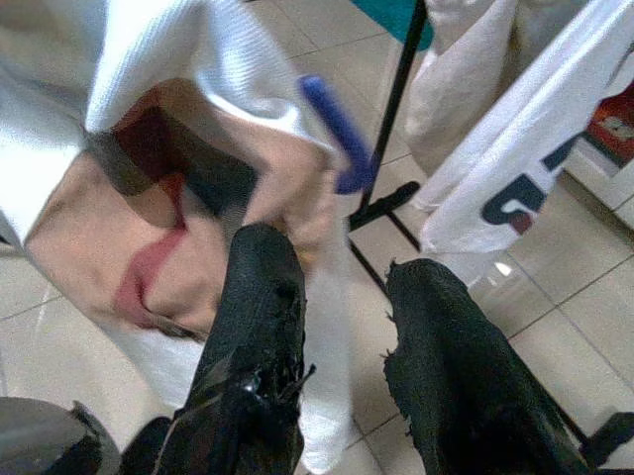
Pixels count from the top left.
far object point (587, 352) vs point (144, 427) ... Point (587, 352).
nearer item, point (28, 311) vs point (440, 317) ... Point (440, 317).
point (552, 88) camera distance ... 27.9 centimetres.
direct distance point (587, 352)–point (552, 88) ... 79.4 centimetres.
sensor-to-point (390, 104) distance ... 70.8 centimetres.
